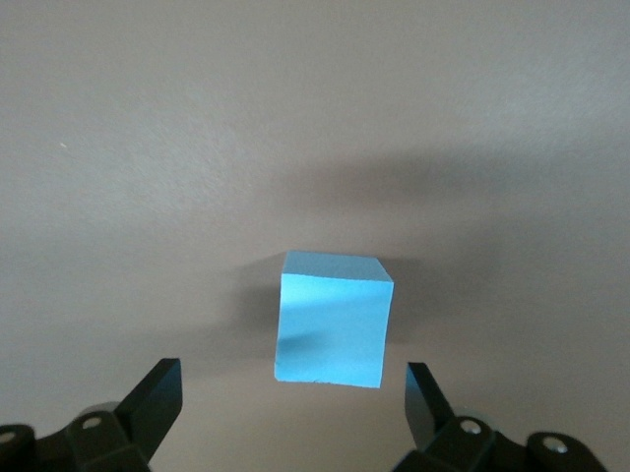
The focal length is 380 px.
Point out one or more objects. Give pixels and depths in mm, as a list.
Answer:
- blue block (332,319): 194 mm

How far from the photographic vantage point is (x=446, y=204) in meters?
0.249

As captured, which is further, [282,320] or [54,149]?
[54,149]

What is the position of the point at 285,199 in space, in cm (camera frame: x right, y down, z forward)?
(-2.1, -2.7, 24.7)

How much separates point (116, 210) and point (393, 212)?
0.180m

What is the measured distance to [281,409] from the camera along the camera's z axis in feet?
0.881

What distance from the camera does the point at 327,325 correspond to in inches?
7.64

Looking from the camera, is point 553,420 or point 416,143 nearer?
point 416,143

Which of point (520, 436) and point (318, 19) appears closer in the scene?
point (318, 19)

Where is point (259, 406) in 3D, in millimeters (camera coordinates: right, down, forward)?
(-41, 117, 268)

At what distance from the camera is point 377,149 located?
0.797 feet

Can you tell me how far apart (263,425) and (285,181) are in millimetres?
172

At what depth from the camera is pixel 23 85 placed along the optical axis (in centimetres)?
23.4

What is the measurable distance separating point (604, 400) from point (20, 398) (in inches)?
16.27

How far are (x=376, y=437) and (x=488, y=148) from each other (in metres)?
0.213

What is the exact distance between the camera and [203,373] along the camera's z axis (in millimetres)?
264

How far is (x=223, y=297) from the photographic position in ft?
0.839

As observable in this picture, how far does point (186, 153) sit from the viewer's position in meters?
0.242
